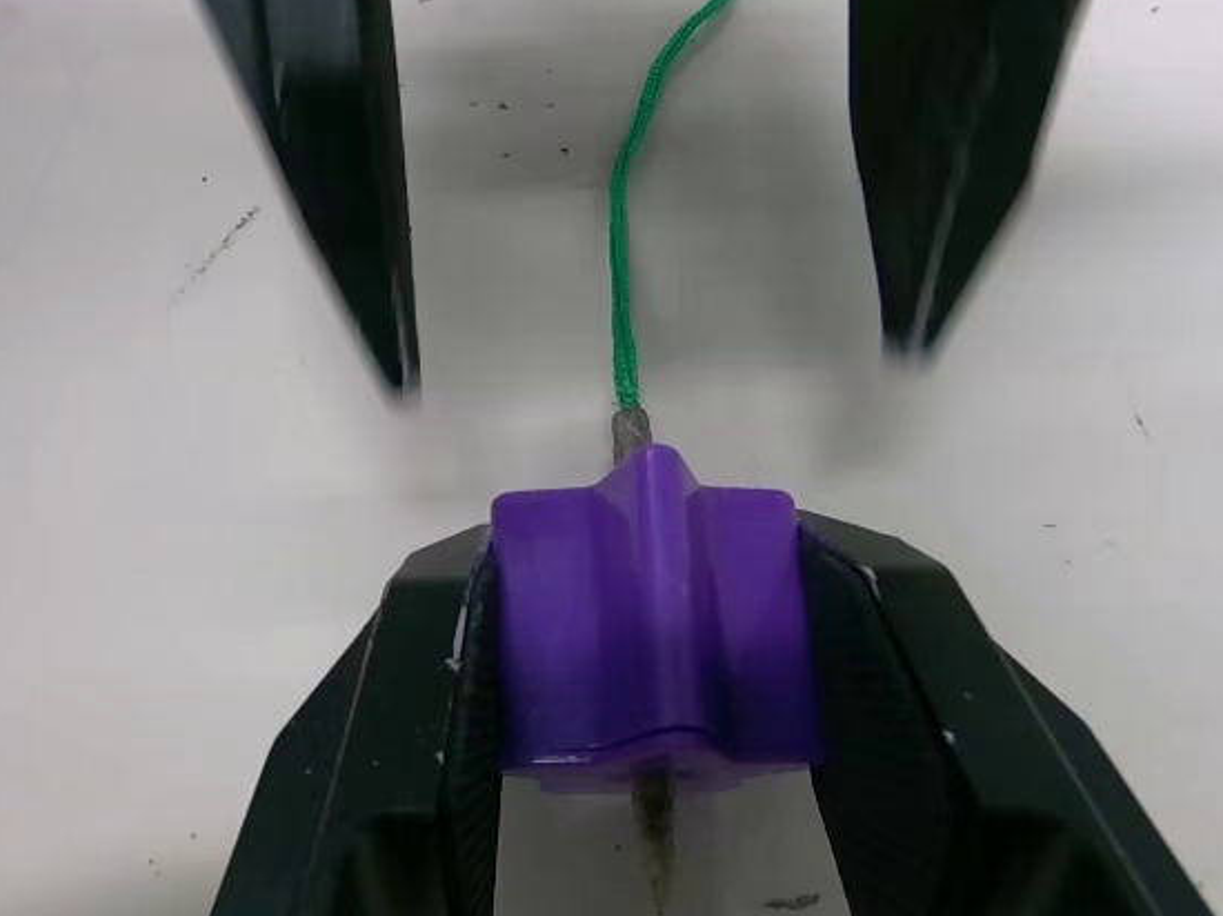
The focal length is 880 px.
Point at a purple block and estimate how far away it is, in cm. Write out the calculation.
Location: (652, 623)
Edge pixels: (643, 448), (663, 767)
Span in the image = √((663 - 643)² + (767 - 448)²) = 320 px
True span ≈ 2.9 cm
Depth = focal length × true span / span in the image = 880 × 2.9 / 320 = 8.0 cm
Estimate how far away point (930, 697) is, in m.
0.063
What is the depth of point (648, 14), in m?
0.149
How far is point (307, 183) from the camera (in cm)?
7.8
